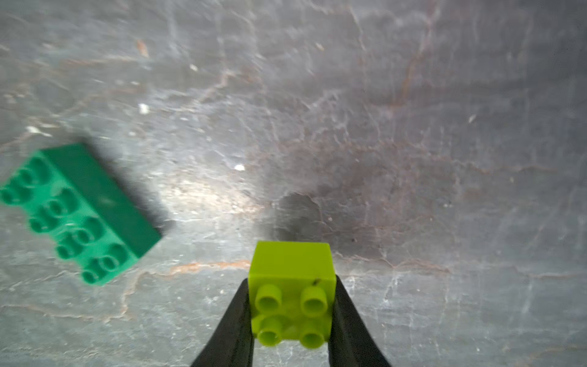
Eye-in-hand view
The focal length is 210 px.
How far back from the lens is the lime brick at (292, 277)?
approximately 0.076 meters
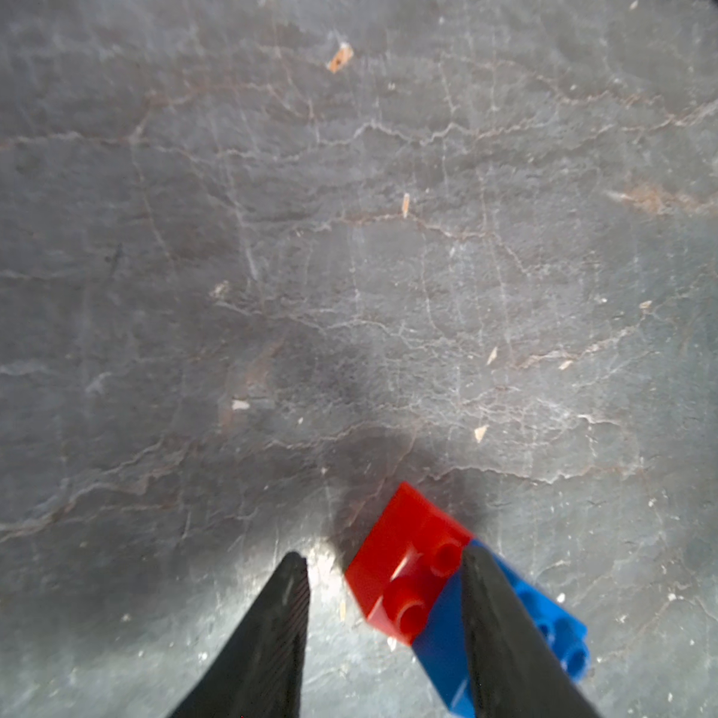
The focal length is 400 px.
How far back from the lens is the red square studded plastic brick at (407, 559)?
approximately 0.106 meters
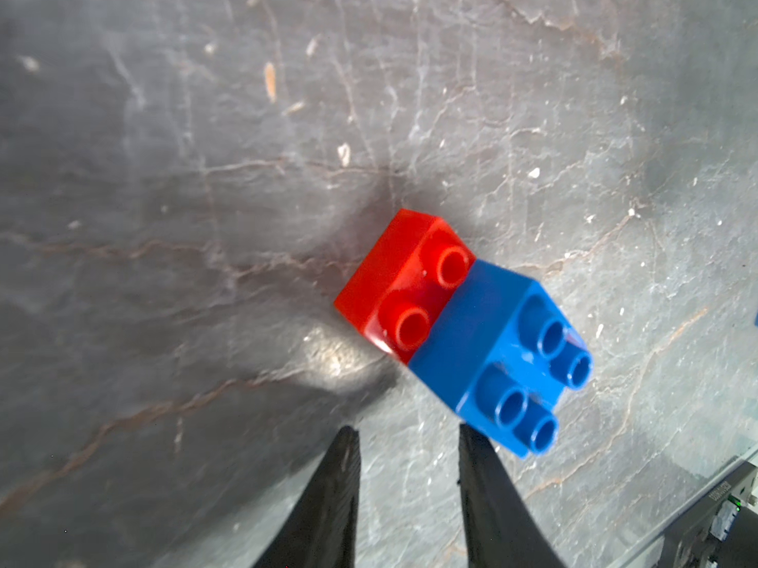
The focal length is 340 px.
How far back from the lens is the blue end brick at (500, 357)?
approximately 0.081 meters
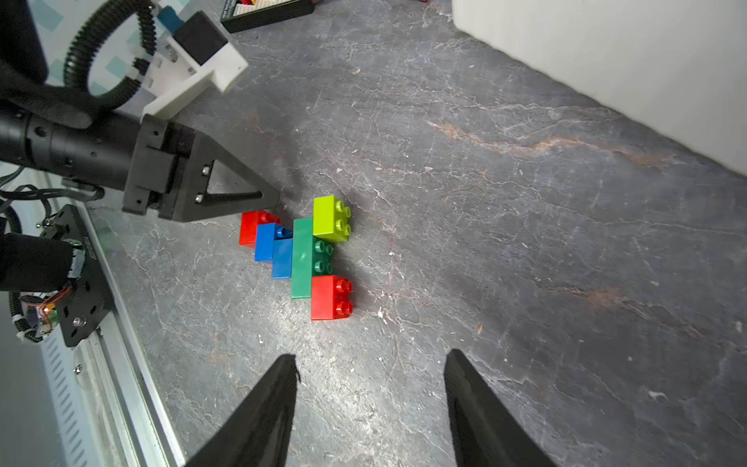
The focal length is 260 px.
How far back from the lens is the red square plastic brick at (330, 287)?
approximately 0.204 meters
